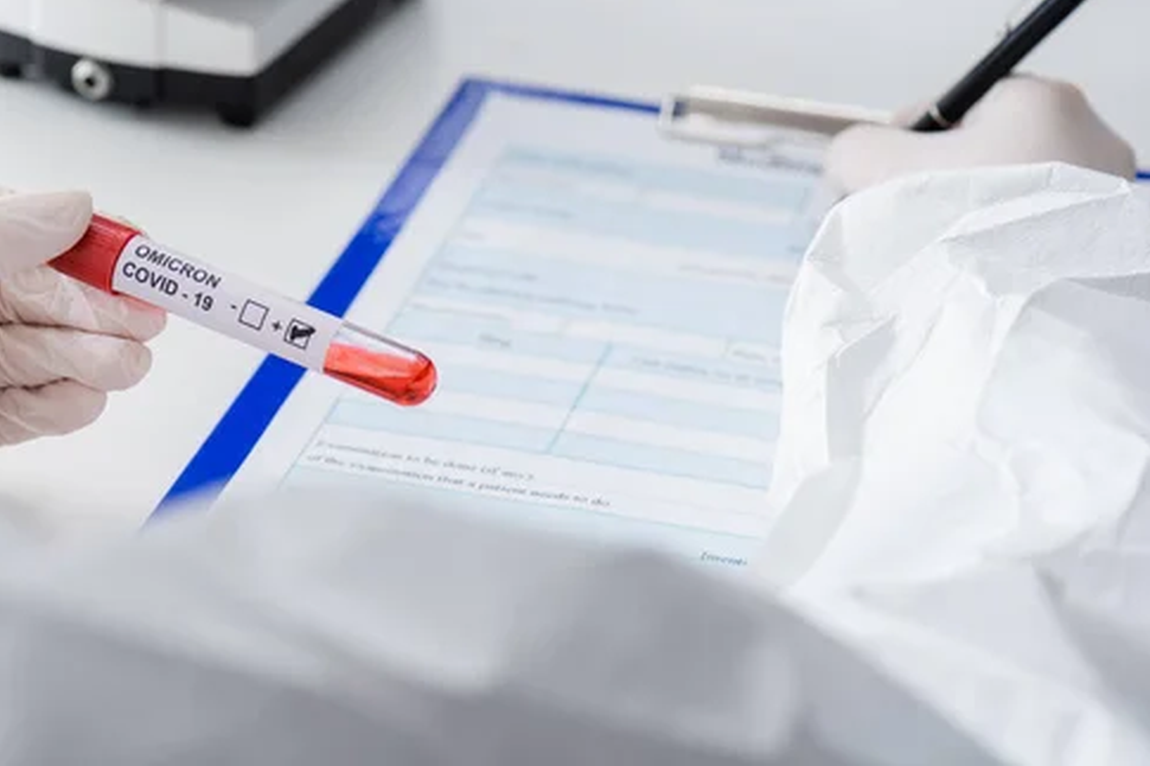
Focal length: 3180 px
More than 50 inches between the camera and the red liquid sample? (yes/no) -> No
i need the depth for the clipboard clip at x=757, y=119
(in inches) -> 41.0 inches or so.
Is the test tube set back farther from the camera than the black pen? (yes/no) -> No
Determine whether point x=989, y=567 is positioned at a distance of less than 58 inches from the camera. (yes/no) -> Yes
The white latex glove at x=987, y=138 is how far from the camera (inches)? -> Somewhere near 38.0 inches.
